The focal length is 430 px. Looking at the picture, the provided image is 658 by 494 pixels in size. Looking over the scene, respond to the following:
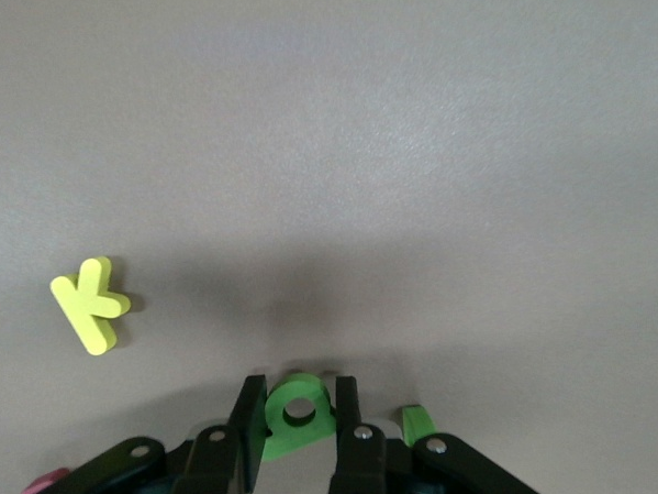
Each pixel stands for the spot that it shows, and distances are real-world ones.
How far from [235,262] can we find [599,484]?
179mm

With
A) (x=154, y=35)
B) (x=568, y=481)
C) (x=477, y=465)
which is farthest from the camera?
(x=568, y=481)

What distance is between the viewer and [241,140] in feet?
0.516

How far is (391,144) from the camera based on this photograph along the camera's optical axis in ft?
0.518

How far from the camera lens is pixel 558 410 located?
17.6 cm

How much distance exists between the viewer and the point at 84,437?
0.175 m

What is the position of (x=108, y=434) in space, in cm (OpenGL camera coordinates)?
(-9.2, -7.8, -17.6)

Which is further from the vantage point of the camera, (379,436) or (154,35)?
(154,35)

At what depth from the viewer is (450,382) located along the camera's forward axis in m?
0.174

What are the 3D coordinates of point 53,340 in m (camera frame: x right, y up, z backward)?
(-0.110, -0.037, -0.168)

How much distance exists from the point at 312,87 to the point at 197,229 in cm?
6.8

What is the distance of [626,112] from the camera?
6.21 inches

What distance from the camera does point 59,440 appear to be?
17.5 cm

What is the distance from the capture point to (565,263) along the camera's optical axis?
16.6 cm

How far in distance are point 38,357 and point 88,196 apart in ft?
0.226

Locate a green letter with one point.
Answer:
(299, 415)

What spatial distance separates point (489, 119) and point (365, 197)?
0.179 feet

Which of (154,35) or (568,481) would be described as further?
(568,481)
